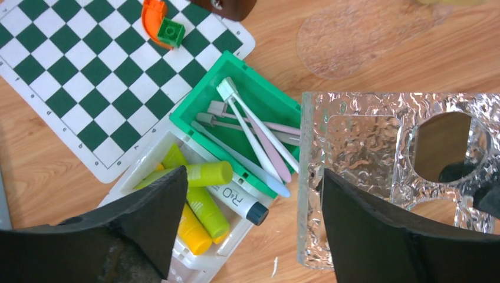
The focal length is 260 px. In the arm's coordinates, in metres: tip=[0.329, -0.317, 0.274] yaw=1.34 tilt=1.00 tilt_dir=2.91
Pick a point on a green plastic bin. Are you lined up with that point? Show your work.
Green plastic bin: at (273, 106)
Going straight down, the gripper lands at: (250, 171)
Gap right in the picture: about 0.031 m
Gap up in the picture: about 0.092 m
Picture right, in the arm's axes = (cos(yaw), sin(yaw)) = (cos(1.34), sin(1.34)) = (0.229, 0.973)
Picture up, in the arm's axes = (-sin(yaw), cos(yaw)) = (-0.973, 0.229)
Move = gap right * picture right + gap up * picture up = 0.031 * (0.229, 0.973) + 0.092 * (-0.973, 0.229) = (-0.082, 0.051) m
New position = tip + move = (0.329, -0.317) + (-0.082, 0.051) = (0.247, -0.266) m
Distance to move = sqrt((-0.082)^2 + 0.051^2) = 0.097 m
Lined up (within 0.02 m)? 0.097 >= 0.02, so no
